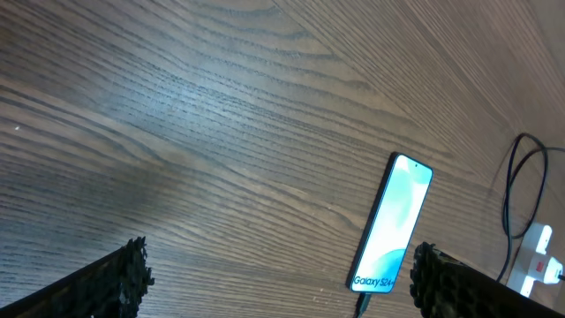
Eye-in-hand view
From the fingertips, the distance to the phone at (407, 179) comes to 0.26 metres.
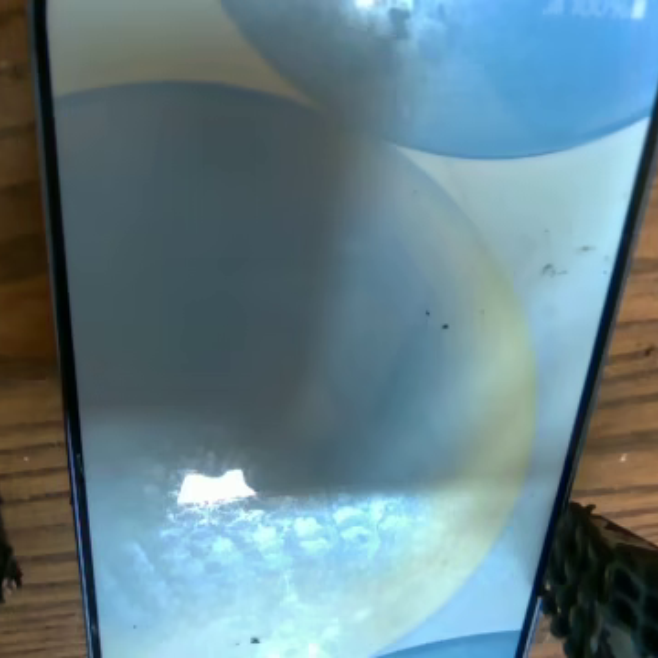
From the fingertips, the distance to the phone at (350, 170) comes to 0.06 metres.
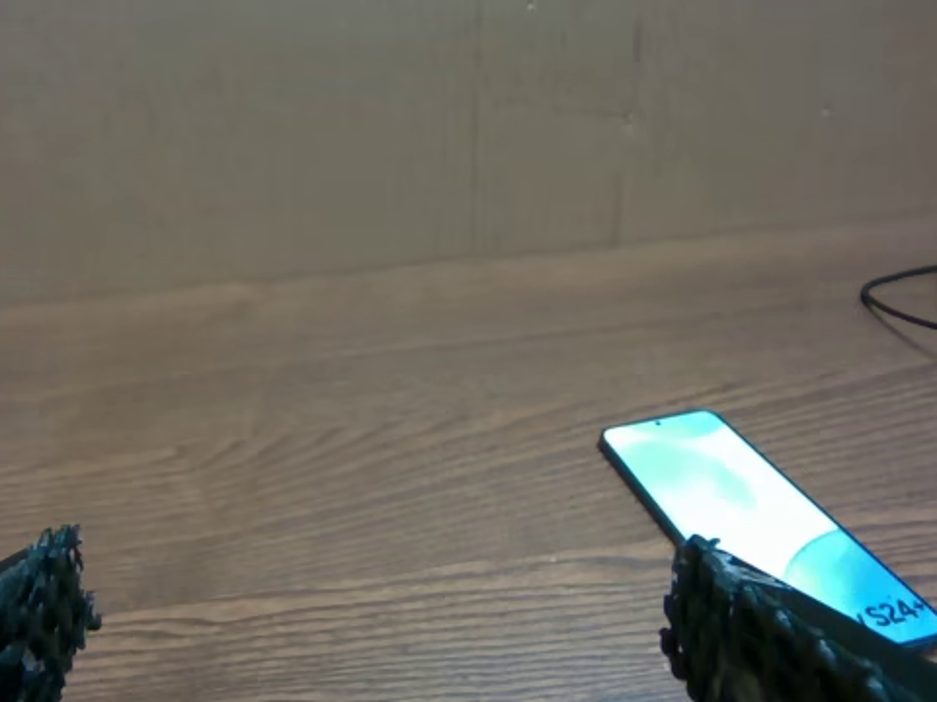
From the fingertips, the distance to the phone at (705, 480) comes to 0.29 metres.
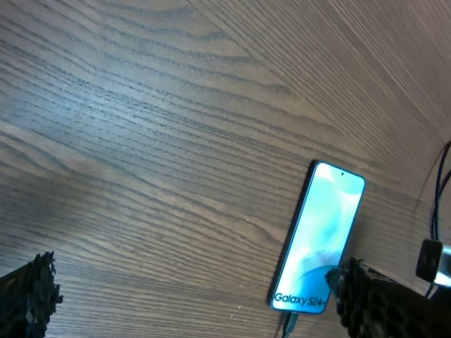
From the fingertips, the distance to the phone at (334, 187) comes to 0.27 metres.
